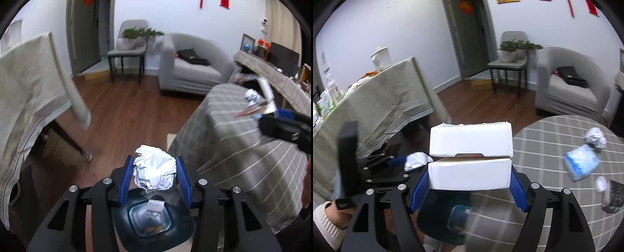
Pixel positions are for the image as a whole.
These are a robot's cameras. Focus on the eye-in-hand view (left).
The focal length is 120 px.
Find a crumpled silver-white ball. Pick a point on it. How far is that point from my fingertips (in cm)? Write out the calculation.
Where the fingertips would meet: pixel (154, 159), depth: about 13.1 cm
Crumpled silver-white ball: pixel (154, 170), depth: about 10.2 cm
Forward = object depth - fingertip depth = 10.2 - 13.1 = -2.9 cm
Right of the fingertips: about 0.0 cm
Down from the fingertips: about 0.3 cm
Distance = sqrt(forward^2 + right^2 + down^2) = sqrt((-2.9)^2 + 0.0^2 + 0.3^2) = 2.9 cm
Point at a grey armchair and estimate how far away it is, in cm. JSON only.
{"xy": [194, 73], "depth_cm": 95.2}
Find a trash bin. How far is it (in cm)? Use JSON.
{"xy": [182, 229], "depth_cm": 39.8}
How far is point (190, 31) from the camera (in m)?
1.096
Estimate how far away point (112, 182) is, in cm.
7.3
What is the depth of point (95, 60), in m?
2.055
